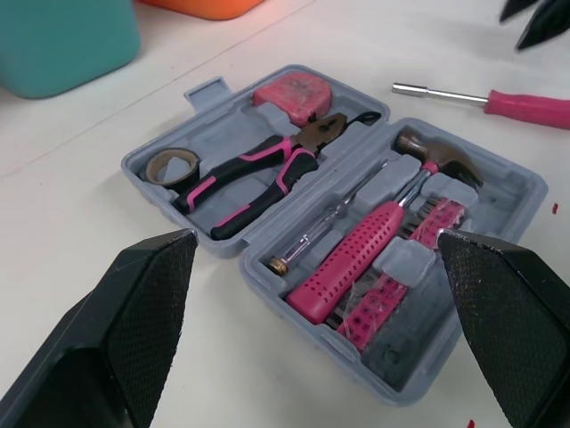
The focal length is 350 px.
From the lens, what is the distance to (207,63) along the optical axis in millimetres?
384

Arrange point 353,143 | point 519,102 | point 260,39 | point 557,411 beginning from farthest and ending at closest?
1. point 260,39
2. point 519,102
3. point 353,143
4. point 557,411

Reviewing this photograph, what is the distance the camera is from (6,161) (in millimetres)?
287

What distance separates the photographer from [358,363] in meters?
0.171

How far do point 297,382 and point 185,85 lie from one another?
0.303m

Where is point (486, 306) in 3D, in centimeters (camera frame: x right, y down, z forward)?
(4.5, 2.1, 7.9)

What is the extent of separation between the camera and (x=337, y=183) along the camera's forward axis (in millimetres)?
248

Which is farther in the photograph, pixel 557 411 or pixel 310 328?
pixel 310 328

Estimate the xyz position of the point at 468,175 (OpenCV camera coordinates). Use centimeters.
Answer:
(13.2, -2.8, 25.5)

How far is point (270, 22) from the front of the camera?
1.471 ft

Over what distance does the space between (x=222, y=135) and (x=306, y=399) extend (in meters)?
0.206

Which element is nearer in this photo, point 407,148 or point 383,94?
point 407,148

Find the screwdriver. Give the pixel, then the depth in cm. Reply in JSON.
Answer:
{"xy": [521, 106], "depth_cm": 31.7}

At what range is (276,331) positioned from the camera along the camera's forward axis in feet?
0.656

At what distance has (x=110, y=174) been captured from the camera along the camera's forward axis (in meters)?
0.276

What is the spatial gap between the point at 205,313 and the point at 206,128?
0.159 m

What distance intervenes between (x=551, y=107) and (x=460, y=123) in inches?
3.13

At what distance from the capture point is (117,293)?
6.3cm
